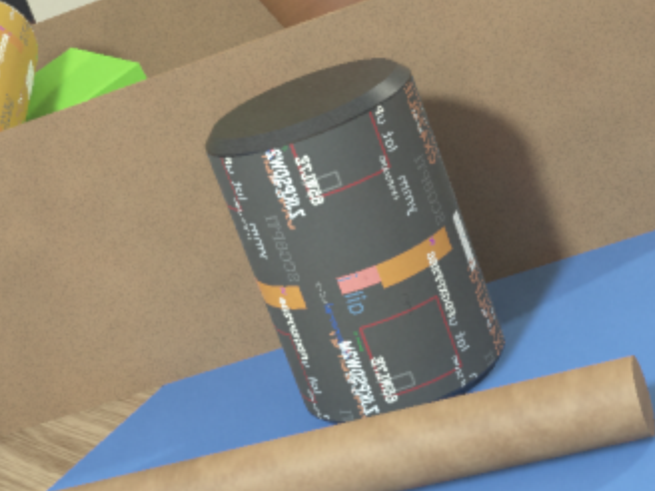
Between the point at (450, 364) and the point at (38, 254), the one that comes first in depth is the point at (450, 364).
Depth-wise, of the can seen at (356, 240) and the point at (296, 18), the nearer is the can seen at (356, 240).
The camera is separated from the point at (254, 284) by 72.5 centimetres.
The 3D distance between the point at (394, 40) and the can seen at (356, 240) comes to 11.7 centimetres.
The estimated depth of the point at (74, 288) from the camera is 72.8 centimetres.
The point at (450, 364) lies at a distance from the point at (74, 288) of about 17.8 centimetres.
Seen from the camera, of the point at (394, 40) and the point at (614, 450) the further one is the point at (394, 40).
